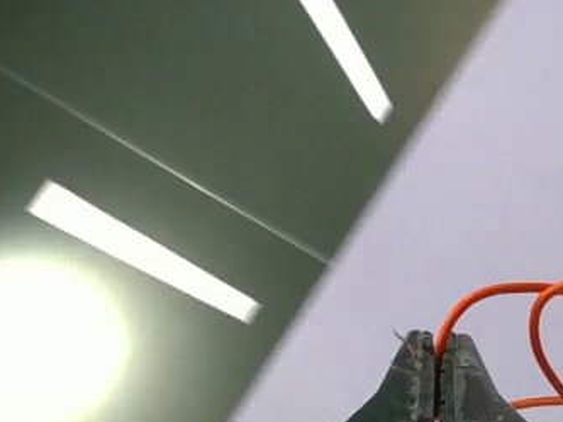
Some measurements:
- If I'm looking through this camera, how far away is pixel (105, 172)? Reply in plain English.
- Pixel (105, 172) sits 94.5 centimeters from the camera.
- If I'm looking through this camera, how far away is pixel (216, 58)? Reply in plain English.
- Pixel (216, 58) sits 94.4 centimeters from the camera.
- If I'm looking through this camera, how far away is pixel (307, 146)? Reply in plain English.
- Pixel (307, 146) sits 84.0 centimeters from the camera.
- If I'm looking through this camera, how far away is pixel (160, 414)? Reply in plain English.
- Pixel (160, 414) sits 78.9 centimeters from the camera.
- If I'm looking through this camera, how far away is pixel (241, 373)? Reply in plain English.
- Pixel (241, 373) sits 76.7 centimeters from the camera.
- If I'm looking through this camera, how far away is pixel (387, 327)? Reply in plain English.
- Pixel (387, 327) sits 66.6 centimeters from the camera.
